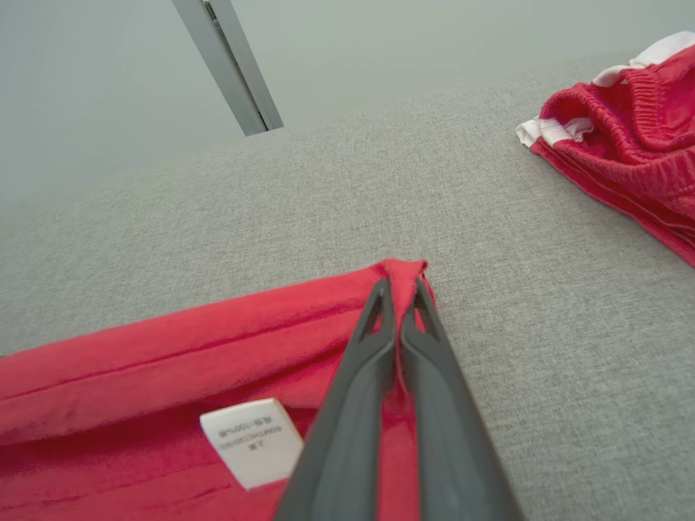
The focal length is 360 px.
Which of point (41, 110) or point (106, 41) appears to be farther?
point (41, 110)

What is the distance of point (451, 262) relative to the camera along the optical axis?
0.177m

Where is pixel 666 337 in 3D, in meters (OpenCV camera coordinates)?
(0.126, 0.031, 0.126)

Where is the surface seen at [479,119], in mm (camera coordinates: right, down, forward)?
(102, -109, 264)

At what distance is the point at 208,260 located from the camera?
0.740 ft

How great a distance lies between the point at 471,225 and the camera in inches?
7.44

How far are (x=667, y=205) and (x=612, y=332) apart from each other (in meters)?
0.062

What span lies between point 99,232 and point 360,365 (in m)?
0.293

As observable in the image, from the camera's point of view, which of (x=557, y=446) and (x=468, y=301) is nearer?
(x=557, y=446)

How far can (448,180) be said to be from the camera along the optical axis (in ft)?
0.719

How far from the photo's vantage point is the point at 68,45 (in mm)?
567

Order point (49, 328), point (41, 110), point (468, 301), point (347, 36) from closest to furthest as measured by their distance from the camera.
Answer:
point (468, 301) < point (49, 328) < point (347, 36) < point (41, 110)

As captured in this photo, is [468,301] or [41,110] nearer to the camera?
[468,301]

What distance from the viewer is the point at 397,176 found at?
0.236 m

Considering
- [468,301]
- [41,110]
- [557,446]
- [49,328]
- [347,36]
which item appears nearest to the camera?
[557,446]

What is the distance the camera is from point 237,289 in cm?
20.2

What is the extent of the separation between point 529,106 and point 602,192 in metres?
0.120

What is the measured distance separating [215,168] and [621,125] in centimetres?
29.6

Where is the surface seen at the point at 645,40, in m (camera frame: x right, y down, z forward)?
(0.492, -0.366, 0.521)

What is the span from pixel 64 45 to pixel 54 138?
18.4 centimetres

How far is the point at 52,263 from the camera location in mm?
277

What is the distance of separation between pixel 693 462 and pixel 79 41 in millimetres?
804

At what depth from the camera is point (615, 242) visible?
0.158m
